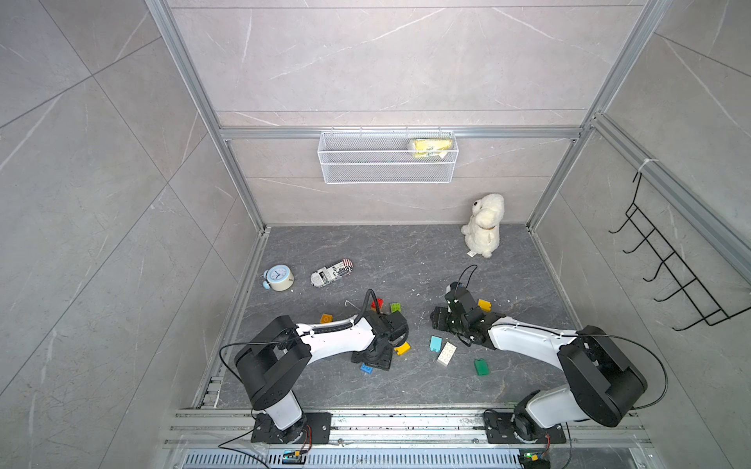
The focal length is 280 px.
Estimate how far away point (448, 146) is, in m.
0.858
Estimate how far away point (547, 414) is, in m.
0.597
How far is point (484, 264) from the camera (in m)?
1.103
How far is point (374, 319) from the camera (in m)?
0.645
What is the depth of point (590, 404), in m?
0.453
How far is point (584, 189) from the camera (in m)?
0.972
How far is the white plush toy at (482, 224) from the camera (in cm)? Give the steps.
Endpoints: (477, 253), (486, 194)
True size ≈ 22.6 cm
Apparent size = √((486 − 477)² + (253 − 194)²) = 60 px
Distance = focal length × true size / apparent size = 280 × 22.6 / 60 = 105.5 cm
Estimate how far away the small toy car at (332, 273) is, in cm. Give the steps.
Endpoints: (311, 282), (353, 264)
True size ≈ 16.5 cm
Apparent size = √((353 − 311)² + (282 − 264)²) = 46 px
Distance = focal length × true size / apparent size = 280 × 16.5 / 46 = 100.4 cm
